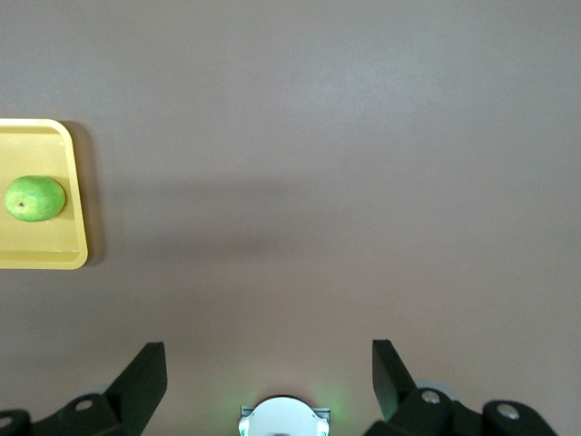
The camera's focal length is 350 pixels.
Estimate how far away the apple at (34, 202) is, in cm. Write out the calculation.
Actual size ≈ 7.7 cm
Edge pixels: (34, 175), (34, 222)
Apparent size = 222 − 175 = 47 px
Depth = focal length × actual size / apparent size = 350 × 7.7 / 47 = 57.3 cm
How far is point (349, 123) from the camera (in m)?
0.581
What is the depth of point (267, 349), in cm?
69.8
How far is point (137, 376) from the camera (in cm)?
12.1
